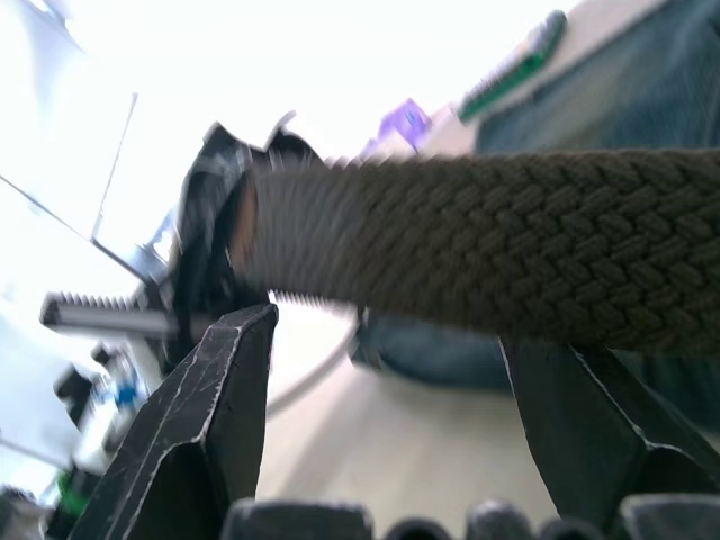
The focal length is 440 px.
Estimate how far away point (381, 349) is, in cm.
30.9
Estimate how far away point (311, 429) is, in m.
0.356
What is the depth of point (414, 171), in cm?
7.6
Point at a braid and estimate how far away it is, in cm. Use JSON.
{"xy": [505, 258], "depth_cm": 6.9}
